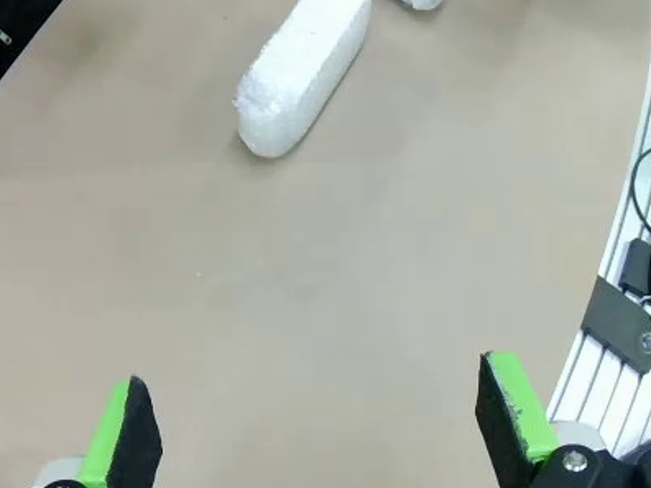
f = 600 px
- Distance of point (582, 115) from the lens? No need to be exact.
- I'd say 53 centimetres.
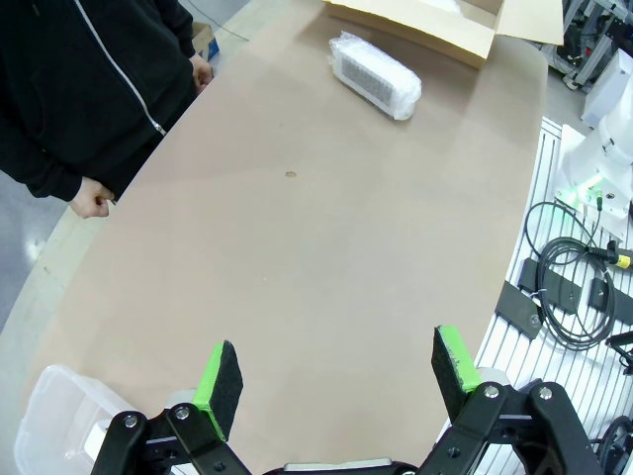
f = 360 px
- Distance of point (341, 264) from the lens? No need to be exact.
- I'd say 49 centimetres.
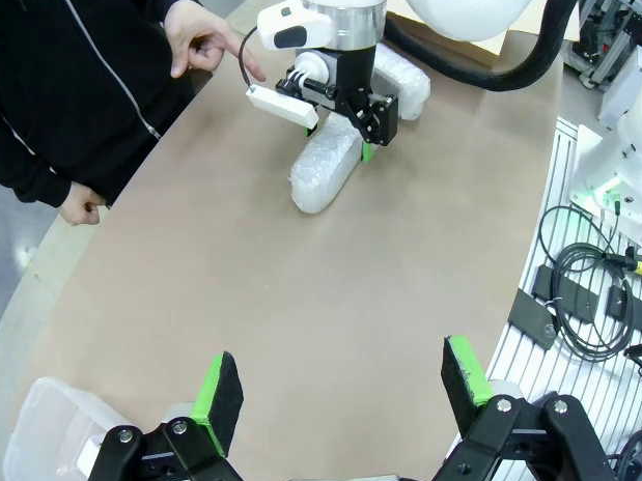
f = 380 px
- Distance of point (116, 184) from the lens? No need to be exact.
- I'd say 65 centimetres.
